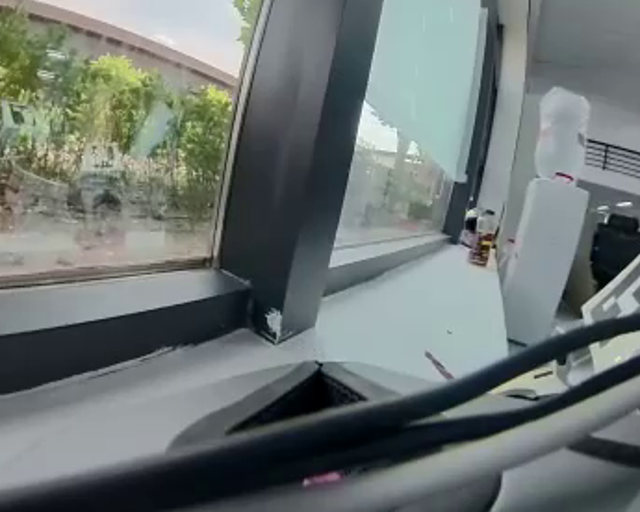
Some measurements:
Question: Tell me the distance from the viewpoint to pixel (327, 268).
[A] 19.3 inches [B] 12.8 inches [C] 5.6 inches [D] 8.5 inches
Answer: [B]

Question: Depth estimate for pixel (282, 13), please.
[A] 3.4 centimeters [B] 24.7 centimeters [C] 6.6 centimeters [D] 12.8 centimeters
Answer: [B]

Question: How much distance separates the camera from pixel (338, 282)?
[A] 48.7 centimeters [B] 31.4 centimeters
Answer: [A]

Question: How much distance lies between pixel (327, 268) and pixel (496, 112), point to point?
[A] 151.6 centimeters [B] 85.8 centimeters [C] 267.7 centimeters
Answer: [C]

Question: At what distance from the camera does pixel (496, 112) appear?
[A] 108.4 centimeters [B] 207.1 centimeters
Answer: [B]

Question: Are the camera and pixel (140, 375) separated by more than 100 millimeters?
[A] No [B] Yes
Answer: [B]

